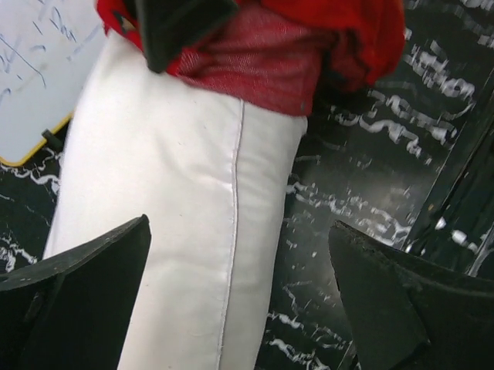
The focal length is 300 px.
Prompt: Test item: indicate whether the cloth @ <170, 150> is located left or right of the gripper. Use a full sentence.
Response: The cloth @ <170, 150> lies to the gripper's left.

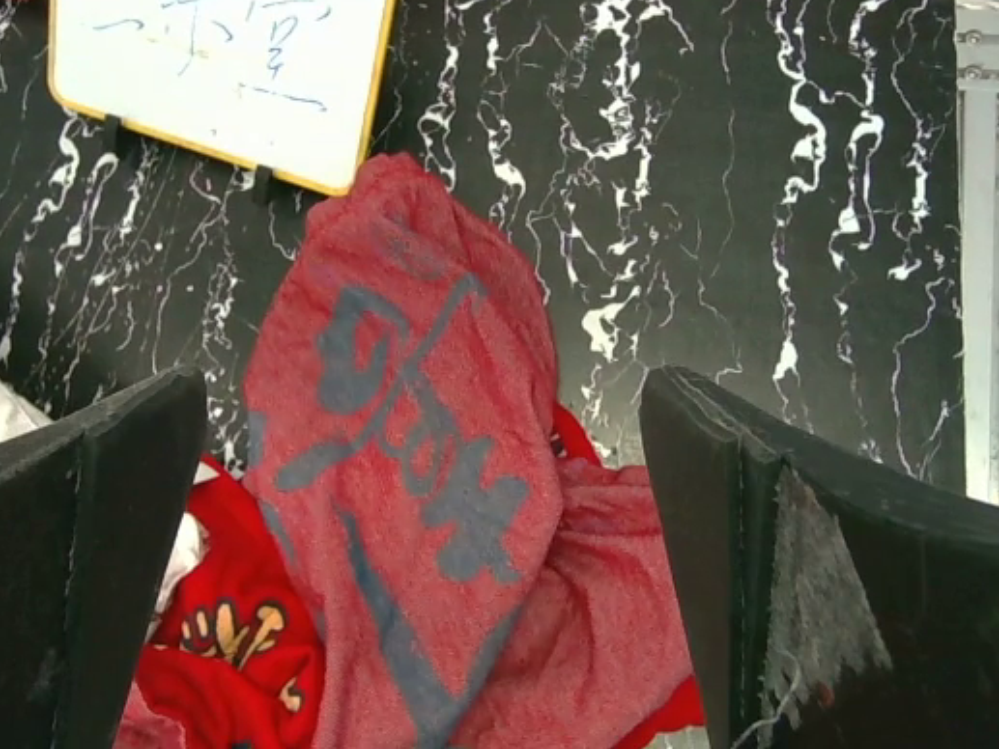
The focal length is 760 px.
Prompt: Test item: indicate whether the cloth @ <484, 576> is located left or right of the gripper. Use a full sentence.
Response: The cloth @ <484, 576> lies to the gripper's right.

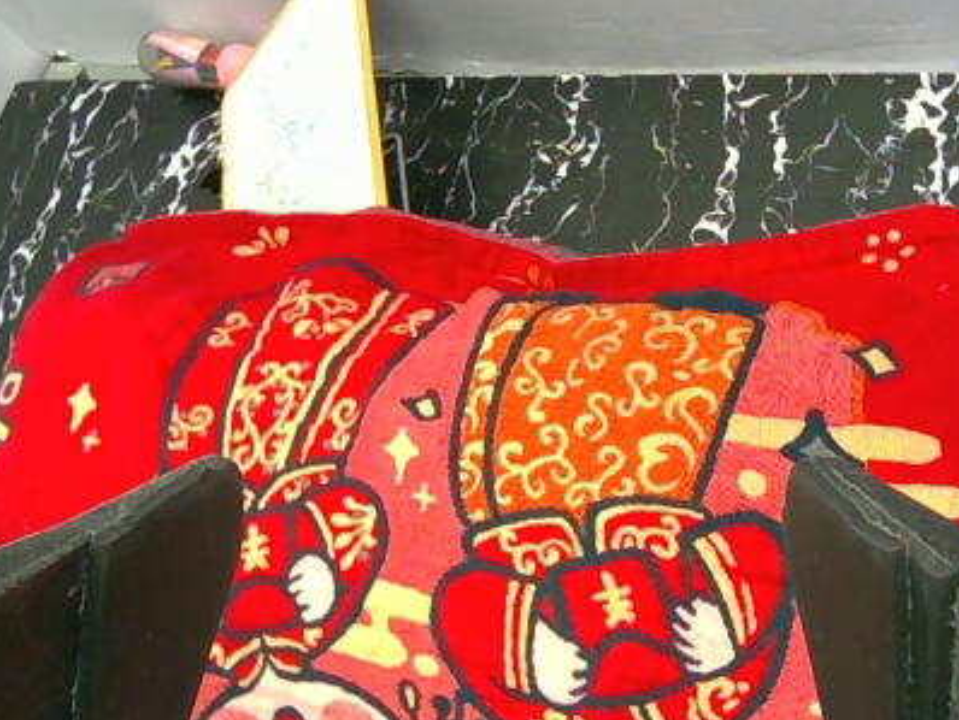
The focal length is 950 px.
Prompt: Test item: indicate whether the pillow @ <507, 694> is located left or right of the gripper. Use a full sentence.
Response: The pillow @ <507, 694> lies to the gripper's left.

